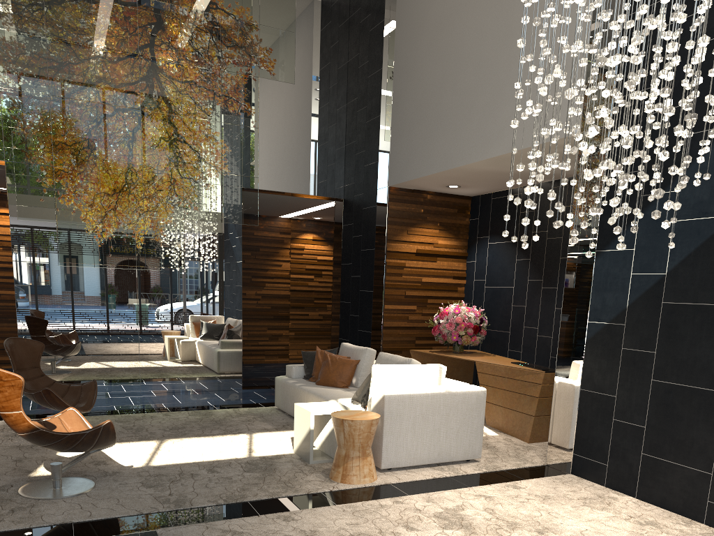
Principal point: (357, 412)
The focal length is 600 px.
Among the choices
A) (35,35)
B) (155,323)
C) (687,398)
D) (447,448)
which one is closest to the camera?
(687,398)

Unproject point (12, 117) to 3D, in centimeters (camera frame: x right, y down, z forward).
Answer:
(-354, -303, 619)

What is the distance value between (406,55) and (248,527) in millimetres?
6149

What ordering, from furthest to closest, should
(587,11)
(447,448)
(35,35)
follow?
1. (35,35)
2. (447,448)
3. (587,11)

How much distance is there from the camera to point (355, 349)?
22.2 feet

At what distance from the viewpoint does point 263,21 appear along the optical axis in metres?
7.07

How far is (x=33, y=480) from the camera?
4.47 meters

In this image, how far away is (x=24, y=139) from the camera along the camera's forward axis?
6.26 metres

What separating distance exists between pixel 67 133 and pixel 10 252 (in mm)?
4101

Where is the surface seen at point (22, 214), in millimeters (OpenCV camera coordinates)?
(-3985, -2357, 7165)

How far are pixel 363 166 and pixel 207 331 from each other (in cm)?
313

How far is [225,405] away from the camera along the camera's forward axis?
7605mm

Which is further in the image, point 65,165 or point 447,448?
point 65,165

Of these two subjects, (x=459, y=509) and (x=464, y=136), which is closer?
(x=459, y=509)

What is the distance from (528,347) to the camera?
24.3 feet

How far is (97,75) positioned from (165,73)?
72 centimetres

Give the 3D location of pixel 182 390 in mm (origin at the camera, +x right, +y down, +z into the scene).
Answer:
(-2440, -308, 8397)

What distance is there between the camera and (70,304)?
7576 mm

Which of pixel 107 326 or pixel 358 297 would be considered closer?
pixel 107 326

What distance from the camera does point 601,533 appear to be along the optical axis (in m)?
3.87

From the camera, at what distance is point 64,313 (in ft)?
24.8

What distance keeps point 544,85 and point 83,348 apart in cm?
650

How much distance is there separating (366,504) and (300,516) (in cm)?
51
